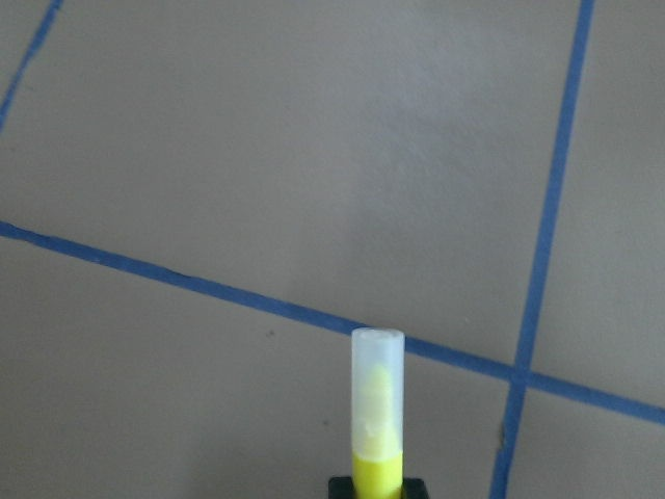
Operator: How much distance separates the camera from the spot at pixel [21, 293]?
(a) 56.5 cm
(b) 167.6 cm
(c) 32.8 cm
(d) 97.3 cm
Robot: c
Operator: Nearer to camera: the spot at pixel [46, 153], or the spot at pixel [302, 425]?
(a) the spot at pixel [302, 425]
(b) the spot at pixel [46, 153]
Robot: a
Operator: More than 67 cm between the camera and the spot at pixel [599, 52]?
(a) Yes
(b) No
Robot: b
